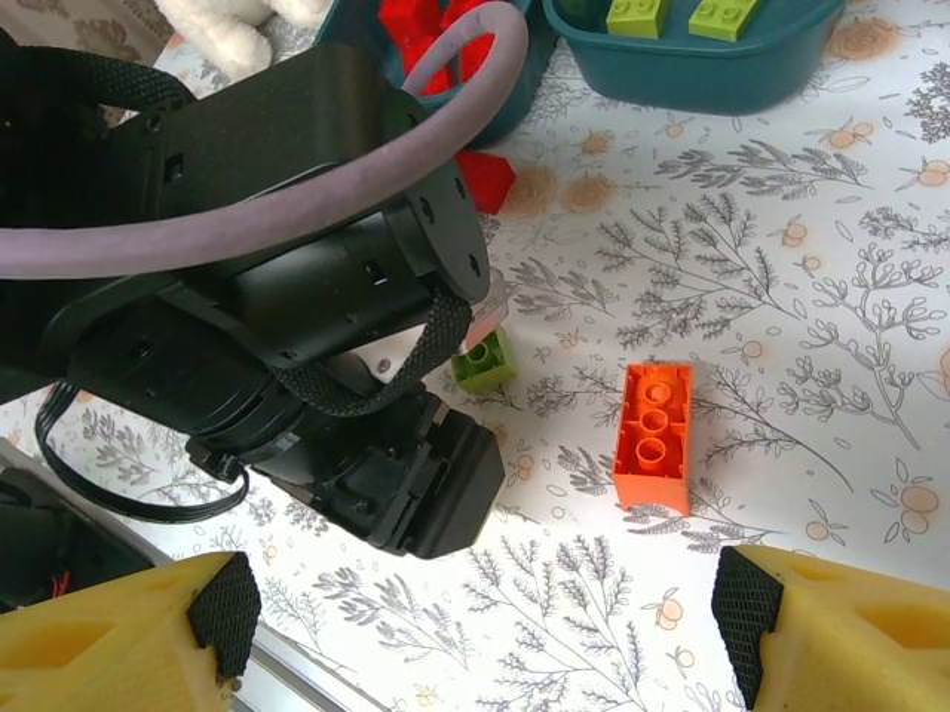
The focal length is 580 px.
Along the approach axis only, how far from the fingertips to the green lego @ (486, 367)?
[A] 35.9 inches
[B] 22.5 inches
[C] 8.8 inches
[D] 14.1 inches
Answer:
[C] 8.8 inches
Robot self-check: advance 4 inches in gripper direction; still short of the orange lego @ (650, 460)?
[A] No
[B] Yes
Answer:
[B] Yes
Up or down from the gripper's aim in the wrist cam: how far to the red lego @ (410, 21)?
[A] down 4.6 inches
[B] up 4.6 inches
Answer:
[B] up 4.6 inches
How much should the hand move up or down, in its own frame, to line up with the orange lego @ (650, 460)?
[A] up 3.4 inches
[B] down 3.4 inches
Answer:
[B] down 3.4 inches
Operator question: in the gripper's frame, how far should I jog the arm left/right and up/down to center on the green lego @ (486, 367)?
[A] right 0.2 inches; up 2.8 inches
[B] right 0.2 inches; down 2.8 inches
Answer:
[B] right 0.2 inches; down 2.8 inches
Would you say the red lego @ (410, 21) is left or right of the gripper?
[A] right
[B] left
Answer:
[B] left
